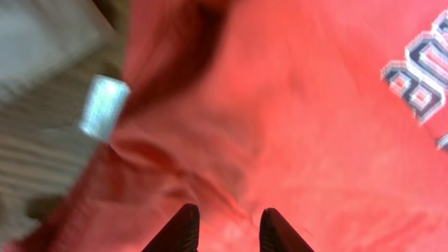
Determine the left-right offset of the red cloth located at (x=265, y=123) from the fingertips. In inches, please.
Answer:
right by 0.7 in
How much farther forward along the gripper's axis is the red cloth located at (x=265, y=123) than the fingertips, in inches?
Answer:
2.5 in
